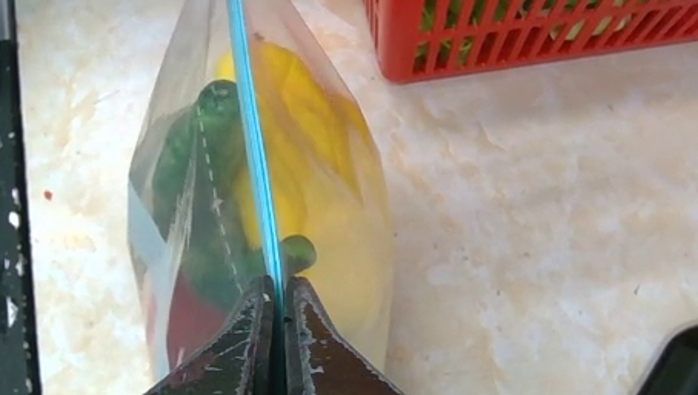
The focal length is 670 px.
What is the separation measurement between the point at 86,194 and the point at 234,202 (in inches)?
10.34

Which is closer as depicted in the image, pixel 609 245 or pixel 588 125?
pixel 609 245

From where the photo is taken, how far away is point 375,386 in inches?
3.48

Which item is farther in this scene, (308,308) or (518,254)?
(518,254)

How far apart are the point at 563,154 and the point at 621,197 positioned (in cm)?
4.6

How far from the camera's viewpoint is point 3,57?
462 mm

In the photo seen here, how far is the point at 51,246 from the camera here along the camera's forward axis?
16.09 inches

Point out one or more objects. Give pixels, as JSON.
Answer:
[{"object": "green cucumber", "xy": [203, 136]}]

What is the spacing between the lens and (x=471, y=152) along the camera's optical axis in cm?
45.0

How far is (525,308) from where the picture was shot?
408 mm

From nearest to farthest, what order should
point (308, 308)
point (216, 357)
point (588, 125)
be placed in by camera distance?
point (216, 357)
point (308, 308)
point (588, 125)

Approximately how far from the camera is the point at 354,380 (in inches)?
3.56

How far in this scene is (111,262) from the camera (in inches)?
16.01

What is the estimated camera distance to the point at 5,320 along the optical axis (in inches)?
15.22

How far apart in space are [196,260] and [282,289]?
8.5 centimetres

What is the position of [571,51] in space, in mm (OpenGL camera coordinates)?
(149, 98, -459)

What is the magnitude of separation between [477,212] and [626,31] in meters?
0.156

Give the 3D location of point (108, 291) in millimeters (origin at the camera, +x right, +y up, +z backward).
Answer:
(-148, -58, -399)
